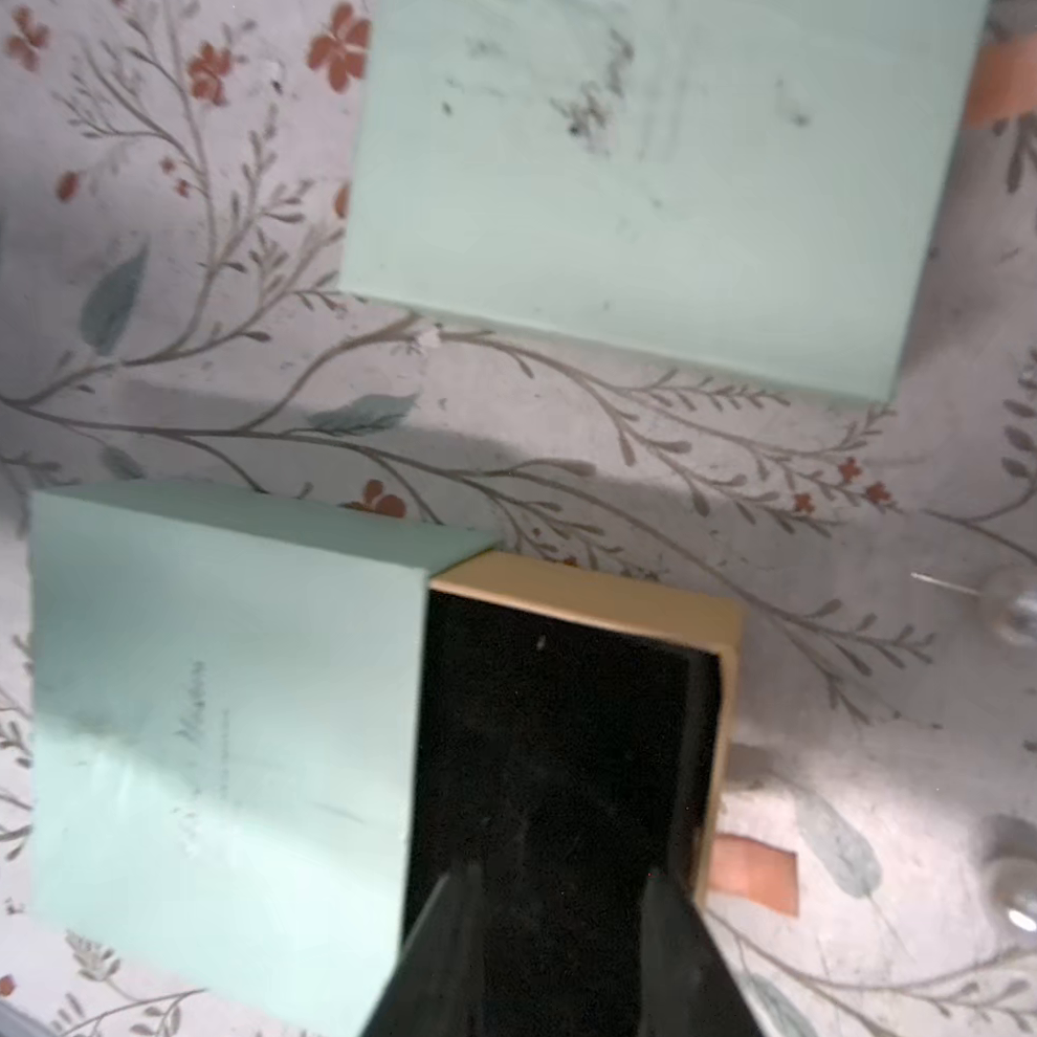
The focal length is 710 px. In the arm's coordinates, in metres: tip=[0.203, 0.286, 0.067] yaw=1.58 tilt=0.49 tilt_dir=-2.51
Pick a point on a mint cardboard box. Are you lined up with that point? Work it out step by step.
Mint cardboard box: at (336, 700)
Going straight down, the gripper lands at: (610, 836)
Gap right in the image ≈ -0.051 m
Gap up in the image ≈ 0.016 m
Image right, in the arm's axes = (cos(yaw), sin(yaw)) = (cos(1.58), sin(1.58)) = (-0.009, 1.000)
Image up, in the arm's axes = (-sin(yaw), cos(yaw)) = (-1.000, -0.009)
Move = gap right × image right + gap up × image up = -0.051 × (-0.009, 1.000) + 0.016 × (-1.000, -0.009) = (-0.016, -0.051) m
Goal = tip + move = (0.203, 0.286) + (-0.016, -0.051) = (0.187, 0.235) m
Length of the move = √((-0.016)² + (-0.051)²) = 0.053 m
Lined up (within 0.02 m)? 0.053 ≥ 0.02, so no
